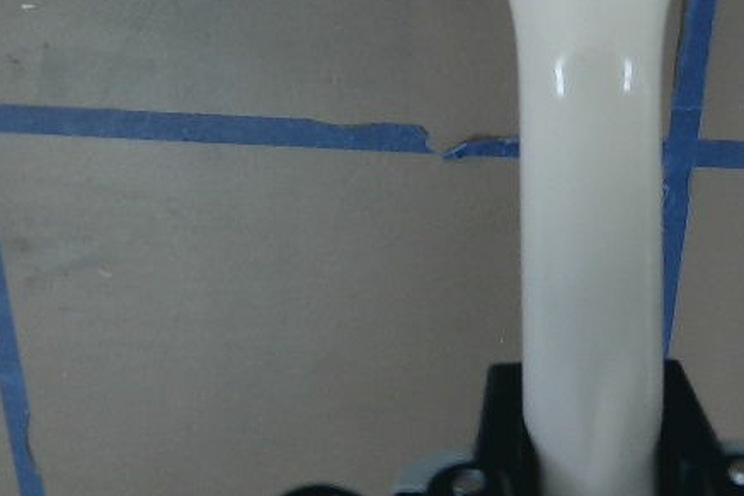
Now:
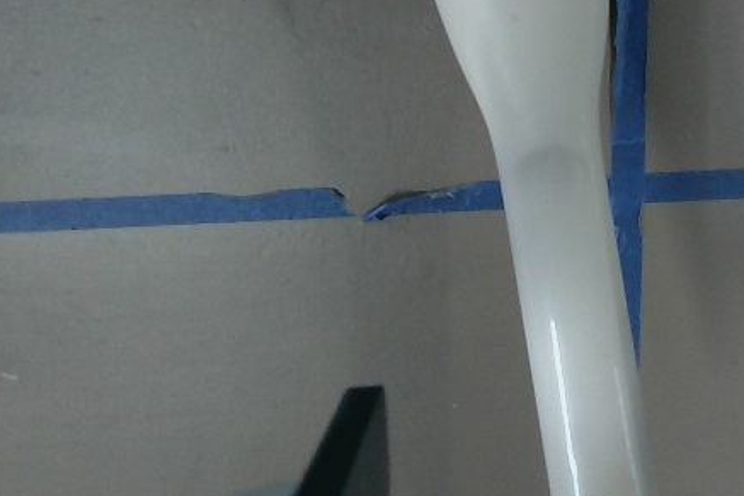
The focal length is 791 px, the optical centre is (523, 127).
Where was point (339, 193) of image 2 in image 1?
[425, 131]
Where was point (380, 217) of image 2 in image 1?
[458, 156]
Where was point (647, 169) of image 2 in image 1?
[701, 135]
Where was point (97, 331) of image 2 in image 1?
[191, 238]
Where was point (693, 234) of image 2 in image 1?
[735, 199]
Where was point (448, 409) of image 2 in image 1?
[495, 344]
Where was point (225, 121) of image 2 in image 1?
[334, 56]
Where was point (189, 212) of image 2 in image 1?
[290, 135]
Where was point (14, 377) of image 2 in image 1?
[109, 274]
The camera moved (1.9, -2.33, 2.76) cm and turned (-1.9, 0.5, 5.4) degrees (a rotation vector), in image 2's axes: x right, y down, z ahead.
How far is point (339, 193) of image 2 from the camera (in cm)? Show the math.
Same point in image 1: (425, 131)
Lens distortion: small
With the camera's turn undone = (425, 131) rotated by (1.9, -0.5, -5.4) degrees = (418, 114)
Shift in x = 418 - 339 = 79 px
Pixels from centre = 418 - 523 = -105 px
Depth = (focal length * move right - pixels from centre * move ahead) / shift = (791 * 1.9 - (-105) * 2.76) / 79 = (1502.9 - (-289.8)) / 79 = 1792.7 / 79 = 22.7 cm
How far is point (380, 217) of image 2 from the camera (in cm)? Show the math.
Same point in image 1: (458, 156)
Lens distortion: small
With the camera's turn undone = (458, 156) rotated by (1.9, -0.5, -5.4) degrees = (453, 136)
Shift in y = 136 - 217 = -81 px
Pixels from centre = 136 - 127 = 9 px
Depth = (focal length * move down - pixels from centre * move ahead) / shift = (791 * (-2.33) - 9 * 2.76) / (-81) = (-1843.03 - 24.84) / (-81) = -1867.87 / (-81) = 23.1 cm
